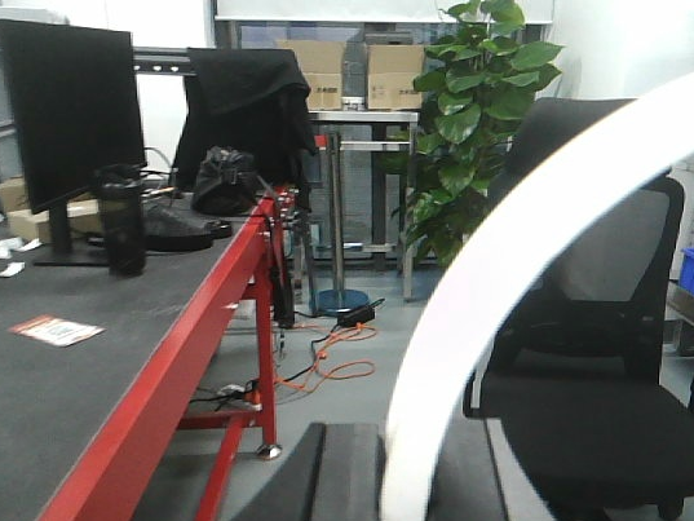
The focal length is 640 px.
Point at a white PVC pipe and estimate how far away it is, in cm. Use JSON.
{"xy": [689, 113], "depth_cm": 7.8}
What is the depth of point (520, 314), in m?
1.679
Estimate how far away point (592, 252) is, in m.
1.671
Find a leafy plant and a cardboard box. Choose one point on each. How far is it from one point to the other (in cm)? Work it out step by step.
Leafy plant: at (482, 78), depth: about 274.9 cm
Cardboard box: at (394, 65), depth: about 282.1 cm
Offset in the image plane: about 38.6 cm
Depth offset = 282.1 - 274.9 = 7.2 cm
Distance = sqrt(offset in the image plane^2 + depth offset^2) = sqrt(38.6^2 + 7.2^2) = 39.3 cm
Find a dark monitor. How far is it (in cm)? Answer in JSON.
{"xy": [69, 74], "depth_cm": 118.9}
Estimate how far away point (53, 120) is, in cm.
113.7
